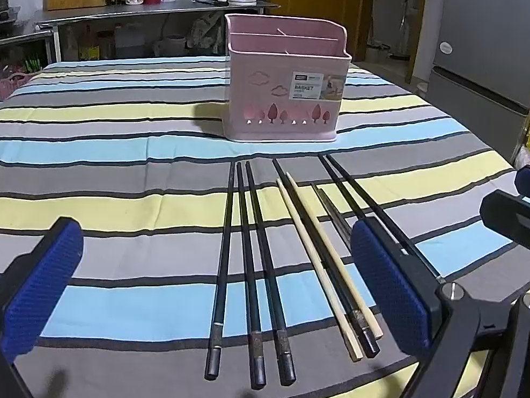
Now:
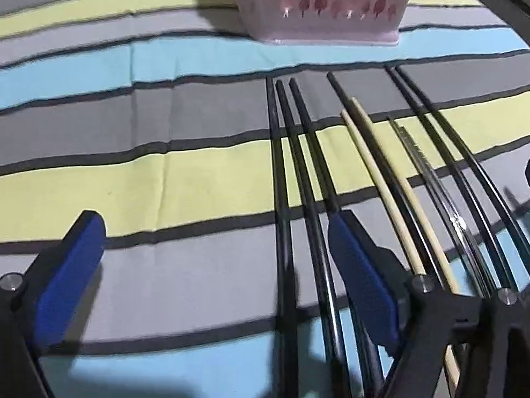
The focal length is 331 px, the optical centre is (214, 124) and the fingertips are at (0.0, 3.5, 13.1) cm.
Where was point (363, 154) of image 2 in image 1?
[287, 202]
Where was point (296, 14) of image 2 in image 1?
[256, 122]
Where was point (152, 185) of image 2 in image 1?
[152, 210]
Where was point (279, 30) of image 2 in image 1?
[245, 134]
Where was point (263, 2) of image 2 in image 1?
[234, 114]
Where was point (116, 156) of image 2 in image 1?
[133, 195]
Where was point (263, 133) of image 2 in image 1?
[223, 189]
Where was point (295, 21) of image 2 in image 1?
[256, 127]
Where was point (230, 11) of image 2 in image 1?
[216, 122]
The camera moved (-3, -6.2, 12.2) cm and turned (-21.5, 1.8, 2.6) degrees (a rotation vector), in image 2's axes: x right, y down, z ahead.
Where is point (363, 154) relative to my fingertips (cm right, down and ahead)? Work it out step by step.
Same point in image 1: (287, 202)
Lens distortion: too large to triangulate
Depth ≈ 18.2 cm
Right of the camera ≈ 8.9 cm
Down from the camera ≈ 1.8 cm
Offset = (right, down, depth) - fingertips = (8.9, 1.8, 18.2) - (0.0, 3.5, 13.1) = (8.9, -1.7, 5.1) cm
Between the fingers? no
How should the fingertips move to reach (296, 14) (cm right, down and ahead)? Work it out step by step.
Same point in image 1: (256, 122)
Lens distortion: too large to triangulate
Depth ≈ 24.2 cm
Right of the camera ≈ 6.3 cm
Down from the camera ≈ -8.5 cm
Offset = (right, down, depth) - fingertips = (6.3, -8.5, 24.2) - (0.0, 3.5, 13.1) = (6.3, -12.0, 11.1) cm
Between the fingers? no
